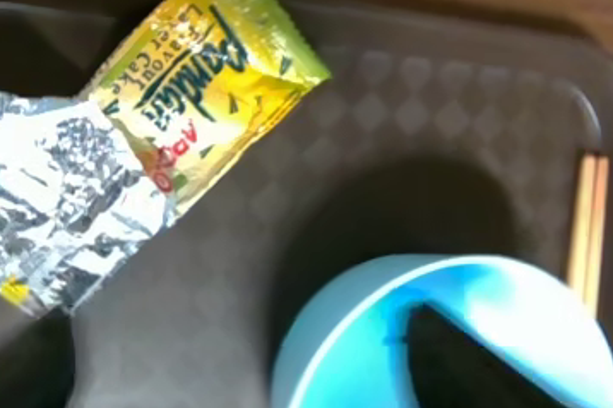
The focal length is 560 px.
To center the glossy light-blue bowl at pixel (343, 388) on the gripper's axis, what sideways and vertical motion is required? -> Right 4.3 centimeters and down 11.0 centimeters.
fingertips to the tray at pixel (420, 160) under 30 centimeters? Reply YES or NO. -> YES.
In this picture, how far from the camera is the glossy light-blue bowl? -> 21.4 centimeters.
